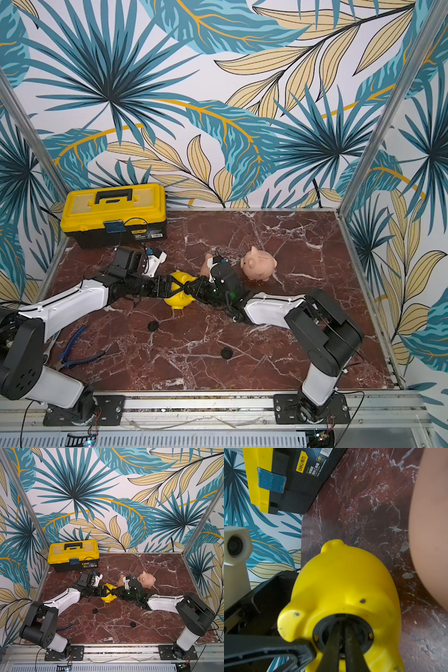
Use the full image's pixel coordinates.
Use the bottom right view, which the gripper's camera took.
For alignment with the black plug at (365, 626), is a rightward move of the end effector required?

yes

